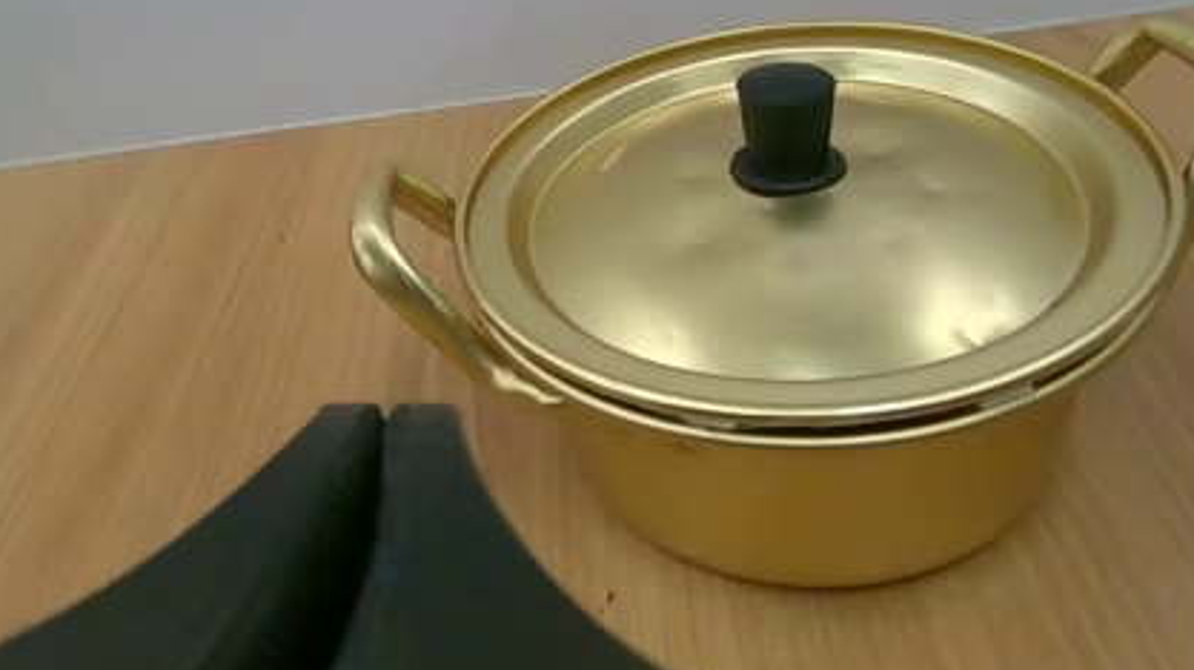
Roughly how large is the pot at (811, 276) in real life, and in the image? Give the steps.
Actual size ≈ 16.3 cm
Edges: (403, 312), (1159, 301)
Apparent size = √((1159 - 403)² + (312 - 301)²) = 756 px
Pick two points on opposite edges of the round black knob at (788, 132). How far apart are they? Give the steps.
Actual size ≈ 3.2 cm
Edges: (788, 64), (788, 196)
Apparent size = 196 - 64 = 132 px
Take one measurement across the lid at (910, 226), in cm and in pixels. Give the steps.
Actual size ≈ 16.5 cm
Edges: (462, 226), (1181, 226)
Apparent size = 1181 - 462 = 719 px
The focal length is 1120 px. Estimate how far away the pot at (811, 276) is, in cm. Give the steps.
Depth = focal length · actual size / apparent size = 1120 · 16.3 / 756 = 24.1 cm
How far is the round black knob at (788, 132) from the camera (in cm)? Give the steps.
Depth = focal length · actual size / apparent size = 1120 · 3.2 / 132 = 27.2 cm
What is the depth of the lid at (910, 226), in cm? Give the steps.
Depth = focal length · actual size / apparent size = 1120 · 16.5 / 719 = 25.7 cm
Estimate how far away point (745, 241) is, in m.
0.256
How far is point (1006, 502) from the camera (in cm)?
24.5
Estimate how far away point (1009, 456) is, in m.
0.231
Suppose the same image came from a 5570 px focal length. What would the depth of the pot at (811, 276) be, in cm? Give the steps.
Depth = focal length · actual size / apparent size = 5570 · 16.3 / 756 = 120.1 cm
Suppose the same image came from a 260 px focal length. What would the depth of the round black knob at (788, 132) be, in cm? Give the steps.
Depth = focal length · actual size / apparent size = 260 · 3.2 / 132 = 6.3 cm
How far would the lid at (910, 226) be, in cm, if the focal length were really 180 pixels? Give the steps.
Depth = focal length · actual size / apparent size = 180 · 16.5 / 719 = 4.1 cm
